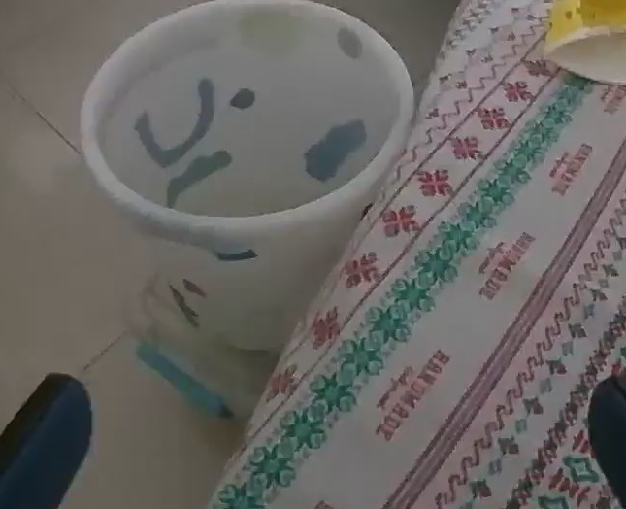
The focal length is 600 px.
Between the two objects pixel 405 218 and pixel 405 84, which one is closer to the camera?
pixel 405 218

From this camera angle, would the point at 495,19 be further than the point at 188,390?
No

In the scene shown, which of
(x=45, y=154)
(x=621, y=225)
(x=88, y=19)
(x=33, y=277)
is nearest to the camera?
(x=621, y=225)

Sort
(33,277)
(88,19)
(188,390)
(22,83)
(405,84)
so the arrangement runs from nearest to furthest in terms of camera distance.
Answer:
(405,84) → (188,390) → (33,277) → (22,83) → (88,19)

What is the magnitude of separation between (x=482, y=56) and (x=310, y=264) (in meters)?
0.152

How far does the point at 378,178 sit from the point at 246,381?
205 millimetres

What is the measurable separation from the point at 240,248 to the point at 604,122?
19.9cm

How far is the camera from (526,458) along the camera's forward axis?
194mm

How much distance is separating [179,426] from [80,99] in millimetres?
495

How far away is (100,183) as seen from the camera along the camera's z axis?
28.3 centimetres

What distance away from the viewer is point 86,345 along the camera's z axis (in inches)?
22.47

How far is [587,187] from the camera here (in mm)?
260

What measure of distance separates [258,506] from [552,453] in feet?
0.344

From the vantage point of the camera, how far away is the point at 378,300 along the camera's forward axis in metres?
0.231

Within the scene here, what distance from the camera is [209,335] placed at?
428 millimetres

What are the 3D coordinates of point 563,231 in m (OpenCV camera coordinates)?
(0.110, -0.009, 0.247)

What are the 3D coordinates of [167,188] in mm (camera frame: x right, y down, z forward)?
(-109, -48, 437)

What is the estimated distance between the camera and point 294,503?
0.623ft

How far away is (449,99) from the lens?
296mm

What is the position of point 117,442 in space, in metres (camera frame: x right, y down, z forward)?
(-0.180, 0.174, 0.511)

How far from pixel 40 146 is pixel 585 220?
69.5cm

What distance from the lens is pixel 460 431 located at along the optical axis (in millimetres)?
201

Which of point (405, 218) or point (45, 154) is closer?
point (405, 218)
